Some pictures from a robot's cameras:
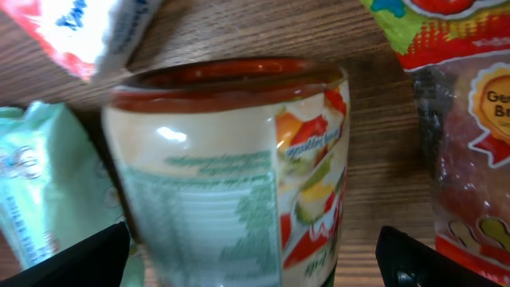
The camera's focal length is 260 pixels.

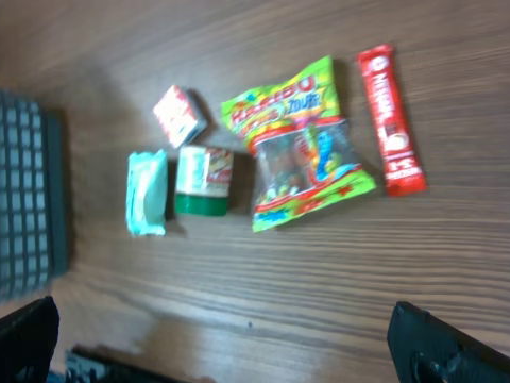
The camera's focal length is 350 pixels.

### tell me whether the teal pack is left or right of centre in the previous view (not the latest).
left

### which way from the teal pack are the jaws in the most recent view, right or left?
right

